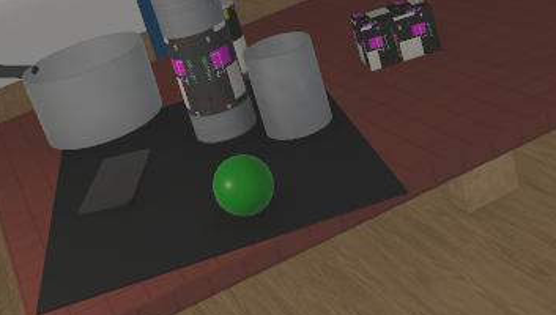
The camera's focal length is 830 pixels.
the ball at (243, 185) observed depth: 35.0 inches.
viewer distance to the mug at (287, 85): 41.3 inches.
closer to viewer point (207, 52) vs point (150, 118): Point (207, 52).
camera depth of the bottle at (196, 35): 42.2 inches.
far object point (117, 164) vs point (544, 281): Point (544, 281).
